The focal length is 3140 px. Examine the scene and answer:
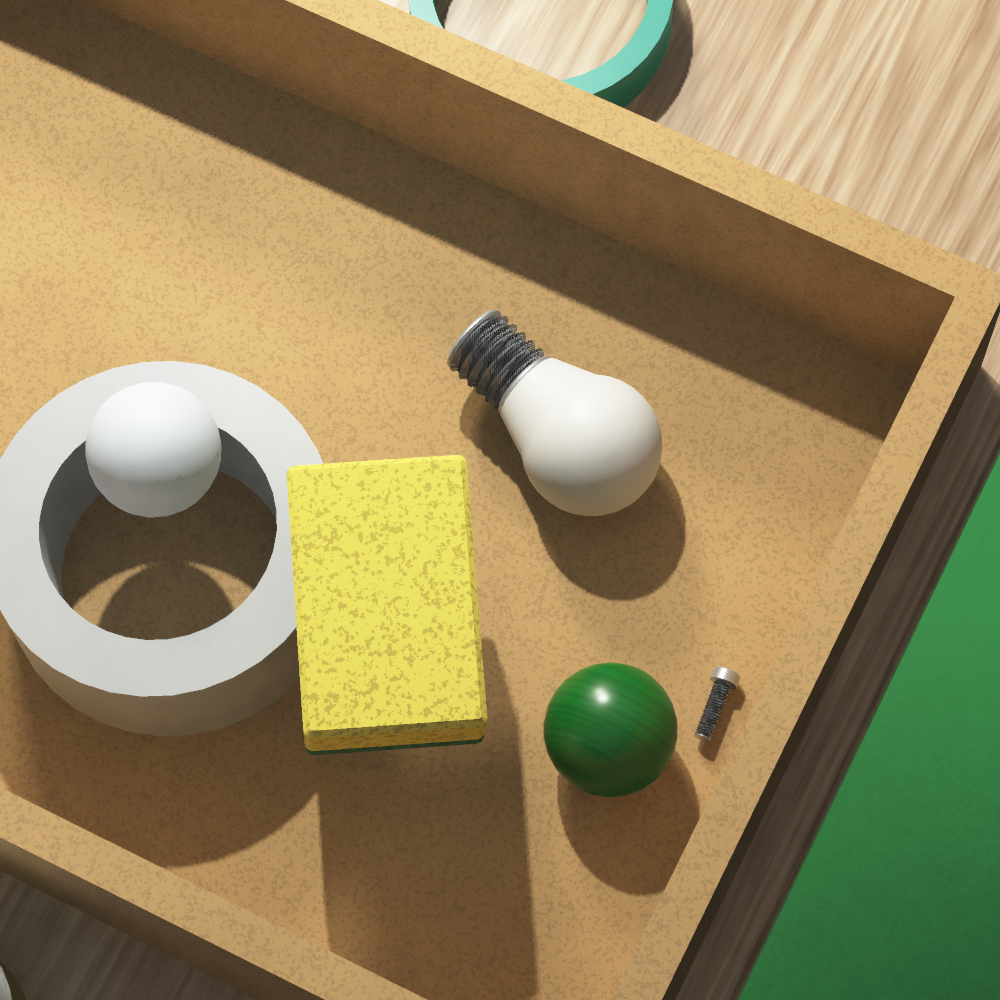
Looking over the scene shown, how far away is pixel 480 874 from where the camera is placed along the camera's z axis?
1010 millimetres

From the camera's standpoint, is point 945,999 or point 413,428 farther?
point 945,999

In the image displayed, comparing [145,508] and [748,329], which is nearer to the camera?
[145,508]

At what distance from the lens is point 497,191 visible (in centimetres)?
108.9

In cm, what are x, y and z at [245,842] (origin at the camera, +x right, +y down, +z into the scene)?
(-8.2, 11.1, 101.4)

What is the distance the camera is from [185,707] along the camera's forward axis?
3.269ft

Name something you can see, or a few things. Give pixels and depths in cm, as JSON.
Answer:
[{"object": "bulb", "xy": [562, 419], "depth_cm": 101.3}]

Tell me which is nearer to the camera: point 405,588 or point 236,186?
point 405,588

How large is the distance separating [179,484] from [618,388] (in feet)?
0.485

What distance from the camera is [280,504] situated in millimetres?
1001

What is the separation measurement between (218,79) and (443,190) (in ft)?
0.297

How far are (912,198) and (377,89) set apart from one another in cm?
18.9

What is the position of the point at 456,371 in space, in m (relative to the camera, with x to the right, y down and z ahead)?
(-0.015, -0.044, 1.067)

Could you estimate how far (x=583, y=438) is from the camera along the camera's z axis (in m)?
1.009

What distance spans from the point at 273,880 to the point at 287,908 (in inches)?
0.40

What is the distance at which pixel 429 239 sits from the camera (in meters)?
1.083

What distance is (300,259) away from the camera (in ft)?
3.548

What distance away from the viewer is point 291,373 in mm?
1068
